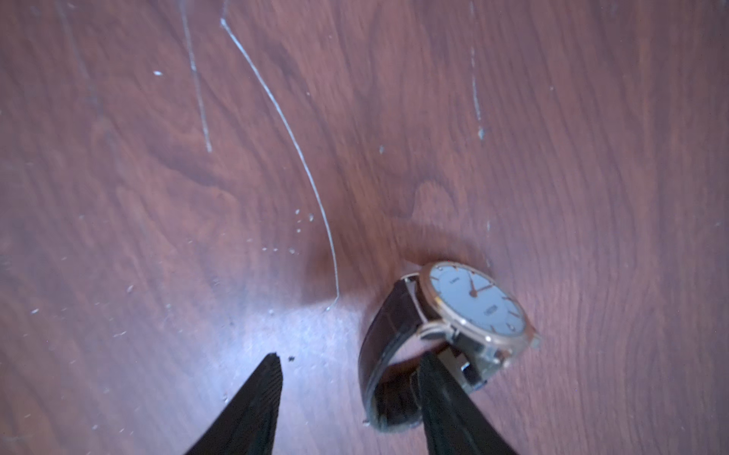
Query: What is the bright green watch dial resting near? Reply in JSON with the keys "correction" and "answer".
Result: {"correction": "The watch dial is pale, not bright green.", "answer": "The watch is next to a black gripper finger."}
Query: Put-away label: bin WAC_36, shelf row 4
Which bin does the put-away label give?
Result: The label gives bin WAC_36.
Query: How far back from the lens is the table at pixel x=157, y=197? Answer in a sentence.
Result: It's about 0.10 metres away.
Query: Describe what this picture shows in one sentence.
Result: A wristwatch with a pale dial and a dark strap lies on a scratched, reddish-brown wooden surface, with two black gripper fingers at the bottom edge.
